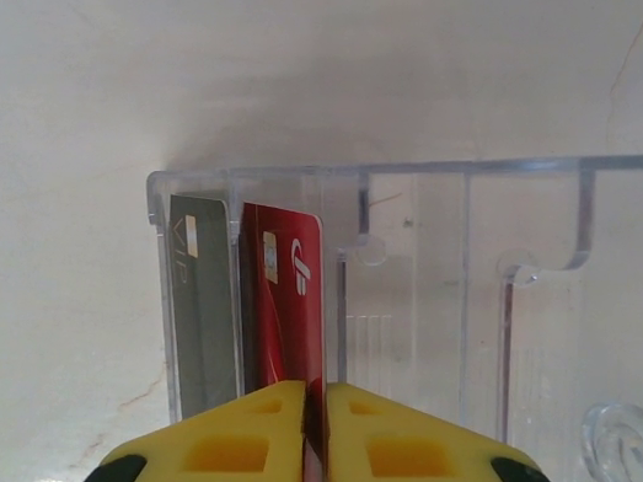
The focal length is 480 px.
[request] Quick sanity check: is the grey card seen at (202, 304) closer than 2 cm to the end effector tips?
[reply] No.
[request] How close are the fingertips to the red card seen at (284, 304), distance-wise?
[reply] 2.0 cm from the fingertips.
